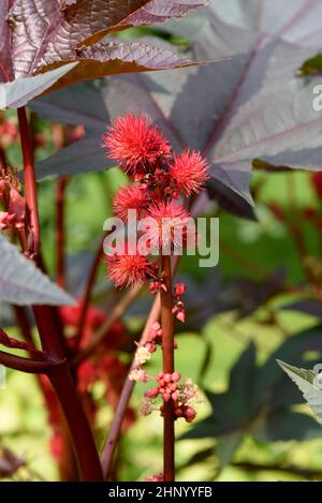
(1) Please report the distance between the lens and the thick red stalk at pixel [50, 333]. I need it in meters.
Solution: 0.560 m
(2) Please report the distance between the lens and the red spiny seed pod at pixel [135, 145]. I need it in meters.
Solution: 0.523 m
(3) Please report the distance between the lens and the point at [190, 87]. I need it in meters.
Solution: 0.720 m
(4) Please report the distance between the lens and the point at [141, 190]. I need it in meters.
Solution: 0.525 m
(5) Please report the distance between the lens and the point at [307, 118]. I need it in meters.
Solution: 0.686 m
